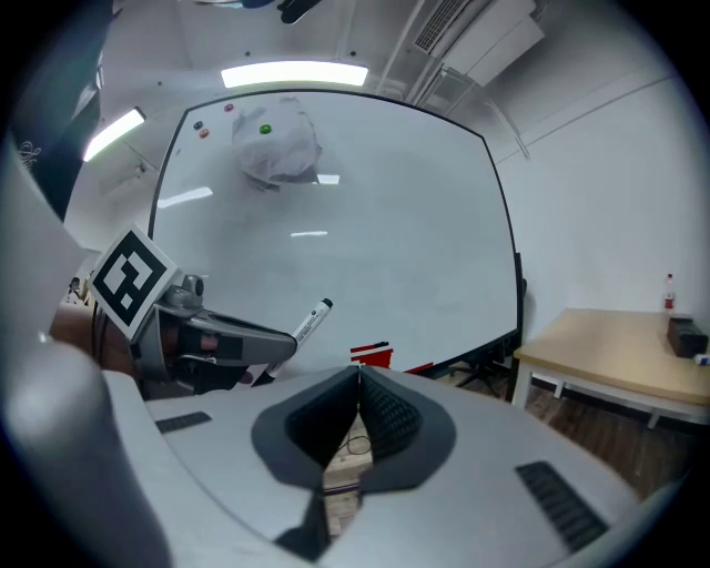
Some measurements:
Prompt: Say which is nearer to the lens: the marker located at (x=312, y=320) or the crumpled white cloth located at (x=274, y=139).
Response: The marker.

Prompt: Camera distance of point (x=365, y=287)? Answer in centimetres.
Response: 38.6 cm.

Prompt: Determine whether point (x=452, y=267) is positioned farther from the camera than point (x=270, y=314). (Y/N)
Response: Y.

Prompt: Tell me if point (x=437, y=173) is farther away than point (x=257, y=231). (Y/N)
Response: Y.

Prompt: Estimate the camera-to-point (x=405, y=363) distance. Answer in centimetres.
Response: 40.9 cm.

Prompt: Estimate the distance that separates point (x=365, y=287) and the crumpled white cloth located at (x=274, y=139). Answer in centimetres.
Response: 45.4 cm.

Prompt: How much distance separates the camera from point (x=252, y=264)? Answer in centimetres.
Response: 32.4 cm.

